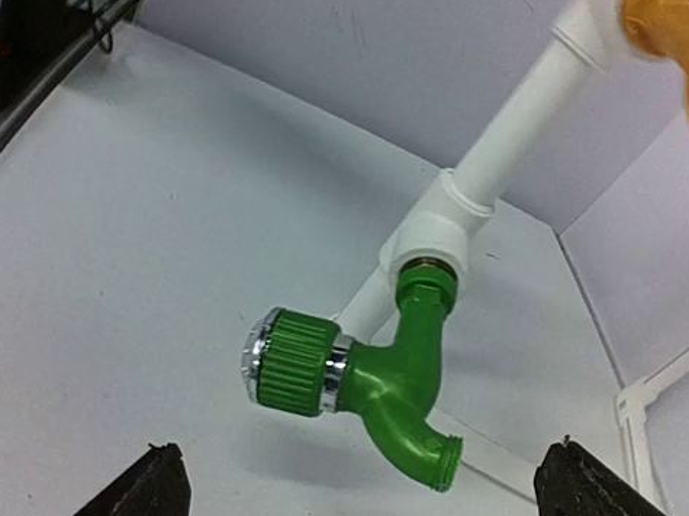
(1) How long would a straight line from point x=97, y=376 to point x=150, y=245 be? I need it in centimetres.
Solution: 11.2 centimetres.
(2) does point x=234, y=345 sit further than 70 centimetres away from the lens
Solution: No.
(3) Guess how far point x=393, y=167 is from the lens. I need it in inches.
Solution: 24.3 inches.
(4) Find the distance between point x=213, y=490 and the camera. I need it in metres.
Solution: 0.255 metres.
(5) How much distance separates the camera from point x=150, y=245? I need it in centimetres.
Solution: 34.2 centimetres.
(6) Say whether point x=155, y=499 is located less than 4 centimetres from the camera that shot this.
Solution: No.
